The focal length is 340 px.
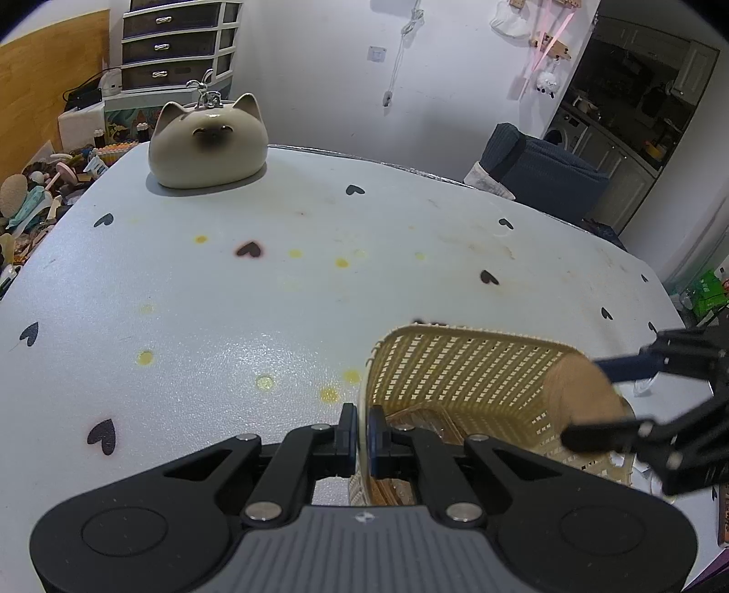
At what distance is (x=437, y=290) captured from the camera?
1.224 feet

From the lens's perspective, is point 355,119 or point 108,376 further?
point 355,119

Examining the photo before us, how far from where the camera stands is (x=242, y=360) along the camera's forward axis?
0.270 m

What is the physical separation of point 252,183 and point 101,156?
0.702 metres

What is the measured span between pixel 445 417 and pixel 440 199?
376 mm

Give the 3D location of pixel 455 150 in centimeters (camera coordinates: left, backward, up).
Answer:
(-34.3, -108.7, 67.3)

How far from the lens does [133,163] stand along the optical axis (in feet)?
1.361

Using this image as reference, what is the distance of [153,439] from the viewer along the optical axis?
0.212m

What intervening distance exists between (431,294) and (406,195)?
0.206 metres

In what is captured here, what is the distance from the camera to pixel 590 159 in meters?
1.879

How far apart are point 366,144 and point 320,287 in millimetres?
989

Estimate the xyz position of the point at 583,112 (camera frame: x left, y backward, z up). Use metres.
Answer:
(-1.823, -1.899, 1.813)

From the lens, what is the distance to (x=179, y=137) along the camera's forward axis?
332mm

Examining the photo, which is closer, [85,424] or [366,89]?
[85,424]

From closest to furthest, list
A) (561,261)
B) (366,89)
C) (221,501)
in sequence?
(221,501), (561,261), (366,89)

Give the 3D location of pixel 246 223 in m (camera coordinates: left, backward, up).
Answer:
(0.138, -0.373, 0.130)

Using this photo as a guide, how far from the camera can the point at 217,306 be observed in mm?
295

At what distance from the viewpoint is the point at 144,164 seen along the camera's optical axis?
1.370 feet

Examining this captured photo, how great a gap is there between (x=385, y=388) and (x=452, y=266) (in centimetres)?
23.3

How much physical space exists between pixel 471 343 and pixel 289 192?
0.339 m

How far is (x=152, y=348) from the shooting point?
254 millimetres

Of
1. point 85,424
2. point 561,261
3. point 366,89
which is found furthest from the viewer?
point 366,89

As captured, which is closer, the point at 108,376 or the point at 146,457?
the point at 146,457
